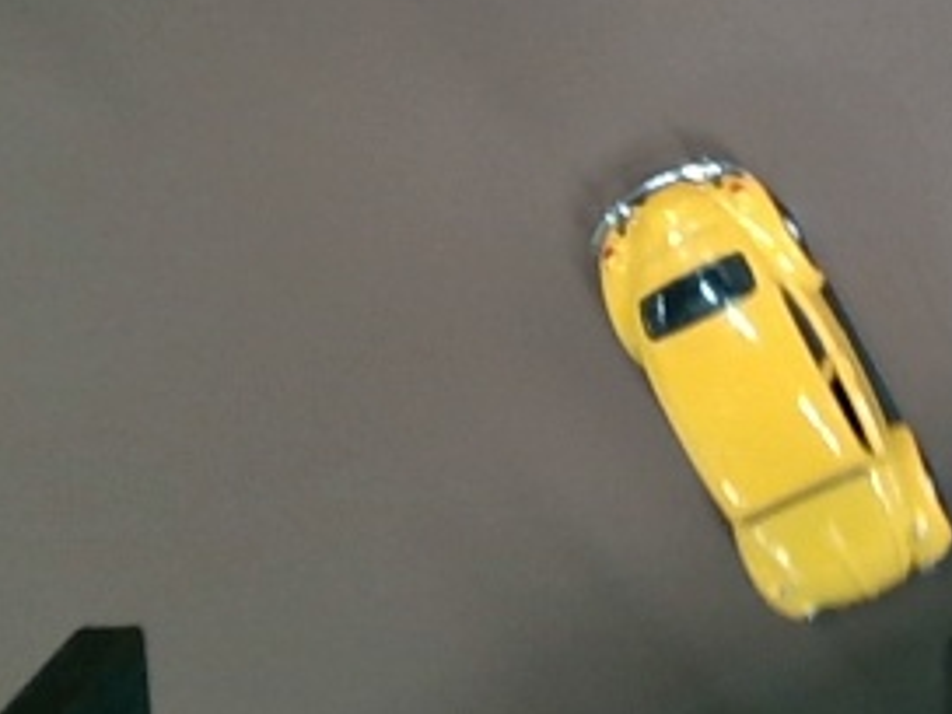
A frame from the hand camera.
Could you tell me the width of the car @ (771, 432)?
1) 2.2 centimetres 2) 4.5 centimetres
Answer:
2
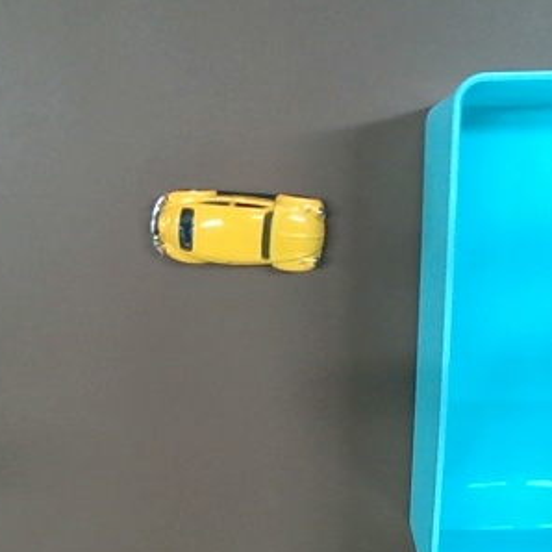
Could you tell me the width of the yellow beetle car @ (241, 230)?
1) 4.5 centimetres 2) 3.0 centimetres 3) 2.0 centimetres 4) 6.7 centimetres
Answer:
1
